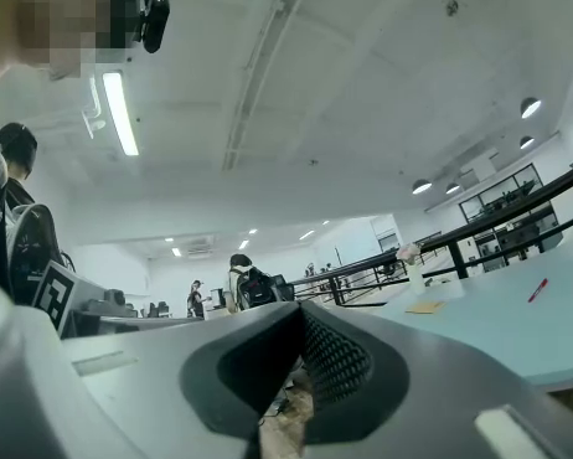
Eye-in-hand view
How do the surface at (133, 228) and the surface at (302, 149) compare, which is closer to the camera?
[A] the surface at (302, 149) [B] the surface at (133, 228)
B
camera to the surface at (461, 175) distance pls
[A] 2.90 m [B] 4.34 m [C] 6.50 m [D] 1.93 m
B
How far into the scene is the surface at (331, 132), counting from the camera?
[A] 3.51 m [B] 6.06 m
A
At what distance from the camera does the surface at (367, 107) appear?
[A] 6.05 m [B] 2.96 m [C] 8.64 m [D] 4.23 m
B
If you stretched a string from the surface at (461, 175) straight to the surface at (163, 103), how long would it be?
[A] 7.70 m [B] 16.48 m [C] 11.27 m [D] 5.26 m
A
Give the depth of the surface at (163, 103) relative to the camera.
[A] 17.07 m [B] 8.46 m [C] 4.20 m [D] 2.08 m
D
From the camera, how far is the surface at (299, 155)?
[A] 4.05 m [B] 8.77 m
A
